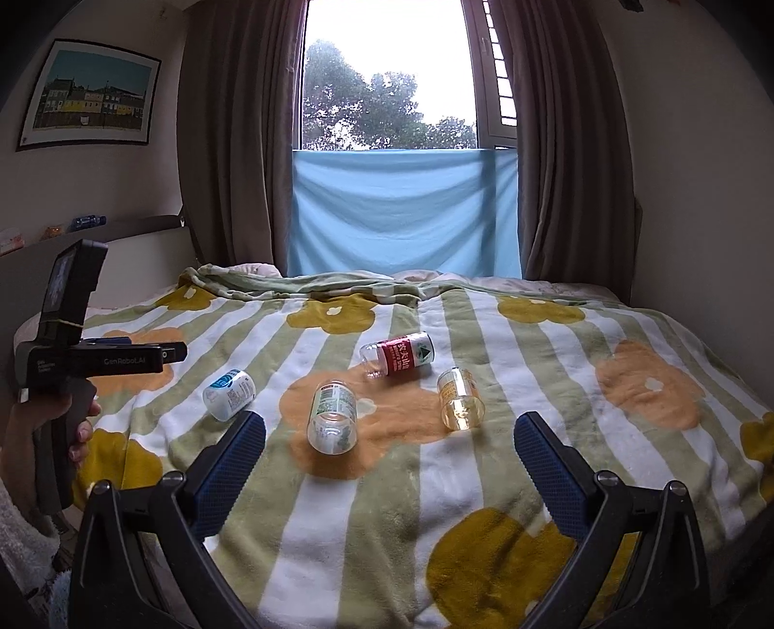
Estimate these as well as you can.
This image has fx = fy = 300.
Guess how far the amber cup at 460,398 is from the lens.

I'd estimate 38.3 centimetres.

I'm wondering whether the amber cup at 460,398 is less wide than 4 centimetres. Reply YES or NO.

NO

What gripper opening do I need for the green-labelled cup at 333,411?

About 5.8 centimetres across.

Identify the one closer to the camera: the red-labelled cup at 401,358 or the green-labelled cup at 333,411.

I'd say the green-labelled cup.

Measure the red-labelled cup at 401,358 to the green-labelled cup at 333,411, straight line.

The distance is about 19.7 centimetres.

